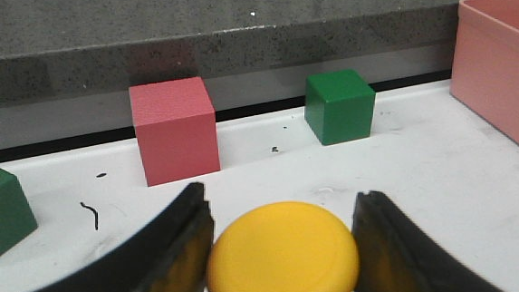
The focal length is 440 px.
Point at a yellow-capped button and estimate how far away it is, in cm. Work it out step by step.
Position in the image: (283, 266)
Endpoints: (207, 267), (358, 267)
Apparent size = 358 - 207 = 151 px
Actual size ~ 3.4 cm
Distance = focal length * actual size / apparent size = 440 * 3.4 / 151 = 9.9 cm
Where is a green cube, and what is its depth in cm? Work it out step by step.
Position in the image: (339, 97)
Endpoints: (340, 71), (340, 141)
Apparent size = 141 - 71 = 70 px
Actual size ~ 6.7 cm
Distance = focal length * actual size / apparent size = 440 * 6.7 / 70 = 42.1 cm
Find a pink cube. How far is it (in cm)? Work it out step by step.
Position in the image: (174, 111)
Endpoints: (166, 82), (187, 176)
Apparent size = sqrt((187 - 166)**2 + (176 - 82)**2) = 96 px
Actual size ~ 8.1 cm
Distance = focal length * actual size / apparent size = 440 * 8.1 / 96 = 37.1 cm
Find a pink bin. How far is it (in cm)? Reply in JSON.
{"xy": [516, 63], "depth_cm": 38.5}
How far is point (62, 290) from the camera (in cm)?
7.1
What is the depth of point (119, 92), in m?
0.39
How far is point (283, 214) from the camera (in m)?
0.11
